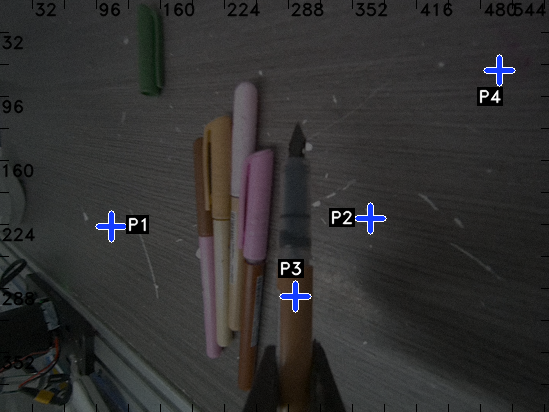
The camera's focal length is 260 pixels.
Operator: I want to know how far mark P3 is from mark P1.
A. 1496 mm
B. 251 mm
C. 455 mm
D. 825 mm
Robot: B
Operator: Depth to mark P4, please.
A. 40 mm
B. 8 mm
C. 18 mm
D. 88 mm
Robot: D
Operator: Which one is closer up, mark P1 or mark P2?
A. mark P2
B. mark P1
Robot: A
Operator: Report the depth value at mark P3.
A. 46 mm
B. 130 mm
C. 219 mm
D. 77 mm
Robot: D
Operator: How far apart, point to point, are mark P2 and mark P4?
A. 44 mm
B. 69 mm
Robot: B
